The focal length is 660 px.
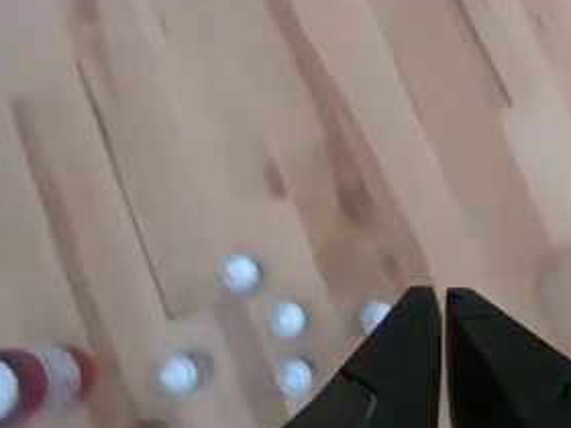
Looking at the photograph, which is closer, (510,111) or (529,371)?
(529,371)

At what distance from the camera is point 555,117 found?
0.38 metres

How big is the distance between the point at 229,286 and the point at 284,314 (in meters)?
0.03

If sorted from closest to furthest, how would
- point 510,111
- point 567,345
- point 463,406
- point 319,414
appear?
point 319,414
point 463,406
point 567,345
point 510,111

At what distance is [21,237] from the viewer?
398 mm

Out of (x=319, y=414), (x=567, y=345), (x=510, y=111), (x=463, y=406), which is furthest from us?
(x=510, y=111)

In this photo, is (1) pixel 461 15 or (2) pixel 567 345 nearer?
(2) pixel 567 345

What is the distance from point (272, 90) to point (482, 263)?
6.31 inches

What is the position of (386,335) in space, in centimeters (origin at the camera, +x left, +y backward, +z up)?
(-1.3, -8.5, -1.6)

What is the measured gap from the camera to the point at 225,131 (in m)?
0.40

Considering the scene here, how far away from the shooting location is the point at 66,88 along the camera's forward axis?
16.18 inches

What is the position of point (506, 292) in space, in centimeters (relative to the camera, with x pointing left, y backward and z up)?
(-12.7, -36.6, -4.5)

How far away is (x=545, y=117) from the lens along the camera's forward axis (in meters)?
0.38

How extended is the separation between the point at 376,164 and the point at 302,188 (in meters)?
0.04

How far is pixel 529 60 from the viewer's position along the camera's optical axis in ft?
1.27

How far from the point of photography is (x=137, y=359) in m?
0.38

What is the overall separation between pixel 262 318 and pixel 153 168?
0.352 feet

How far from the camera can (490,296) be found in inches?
14.45

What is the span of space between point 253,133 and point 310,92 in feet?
0.14

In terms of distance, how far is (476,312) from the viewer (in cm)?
9.2

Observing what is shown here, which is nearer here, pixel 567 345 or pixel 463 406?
pixel 463 406

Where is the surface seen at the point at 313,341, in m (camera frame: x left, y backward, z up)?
(-0.017, -0.372, -0.071)

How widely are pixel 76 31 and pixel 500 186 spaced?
26.8cm
